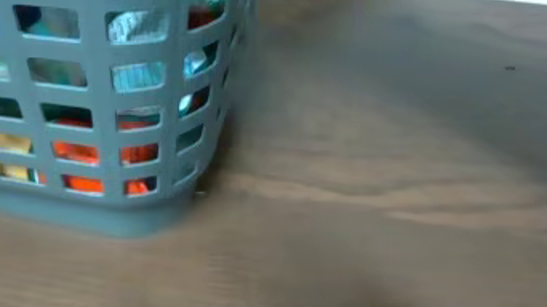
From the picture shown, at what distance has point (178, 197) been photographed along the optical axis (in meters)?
0.295

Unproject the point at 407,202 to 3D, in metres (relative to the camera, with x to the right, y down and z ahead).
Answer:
(0.083, 0.031, 0.342)

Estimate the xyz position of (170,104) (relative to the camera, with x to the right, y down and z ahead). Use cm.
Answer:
(-4.5, -2.1, 22.3)

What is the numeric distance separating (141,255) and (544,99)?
0.350 m

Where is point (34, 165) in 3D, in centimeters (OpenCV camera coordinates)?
(-11.7, 0.6, 24.1)

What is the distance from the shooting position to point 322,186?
342 mm

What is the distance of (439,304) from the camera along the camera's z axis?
28.5cm

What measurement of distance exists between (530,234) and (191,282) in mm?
208

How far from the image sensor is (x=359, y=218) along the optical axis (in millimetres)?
325

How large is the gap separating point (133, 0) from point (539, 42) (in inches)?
18.25

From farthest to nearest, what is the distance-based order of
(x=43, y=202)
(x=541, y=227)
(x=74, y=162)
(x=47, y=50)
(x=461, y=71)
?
1. (x=461, y=71)
2. (x=541, y=227)
3. (x=43, y=202)
4. (x=74, y=162)
5. (x=47, y=50)

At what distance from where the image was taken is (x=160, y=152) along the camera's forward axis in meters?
0.242

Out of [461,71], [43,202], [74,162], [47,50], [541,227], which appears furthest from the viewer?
[461,71]

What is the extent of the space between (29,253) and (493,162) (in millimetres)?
310

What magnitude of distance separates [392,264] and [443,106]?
175 millimetres

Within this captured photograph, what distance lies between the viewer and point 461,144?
0.394m

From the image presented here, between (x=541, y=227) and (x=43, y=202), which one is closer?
(x=43, y=202)

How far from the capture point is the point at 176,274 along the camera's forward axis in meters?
0.275

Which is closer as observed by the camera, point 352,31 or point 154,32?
point 154,32

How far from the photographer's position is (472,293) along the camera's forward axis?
29.3 centimetres

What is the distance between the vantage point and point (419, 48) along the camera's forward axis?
497mm

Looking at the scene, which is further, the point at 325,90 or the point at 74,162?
the point at 325,90

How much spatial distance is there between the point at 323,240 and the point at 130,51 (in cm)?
16.7
